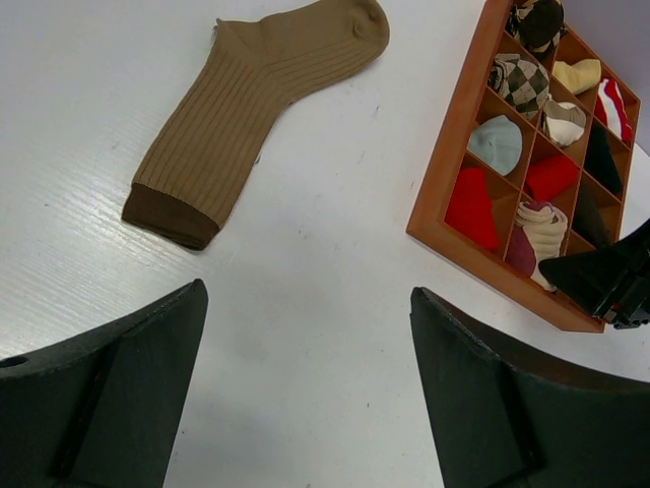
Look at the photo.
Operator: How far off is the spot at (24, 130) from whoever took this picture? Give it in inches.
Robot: 11.1 in, roughly.
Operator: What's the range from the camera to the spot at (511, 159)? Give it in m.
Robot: 0.431 m, roughly.
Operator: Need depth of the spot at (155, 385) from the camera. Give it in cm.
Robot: 10.6 cm from the camera.
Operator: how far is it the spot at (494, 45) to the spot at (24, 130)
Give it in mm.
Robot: roughly 453 mm
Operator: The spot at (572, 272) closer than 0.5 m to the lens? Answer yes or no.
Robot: yes
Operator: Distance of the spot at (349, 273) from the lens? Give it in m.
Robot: Roughly 0.374 m.
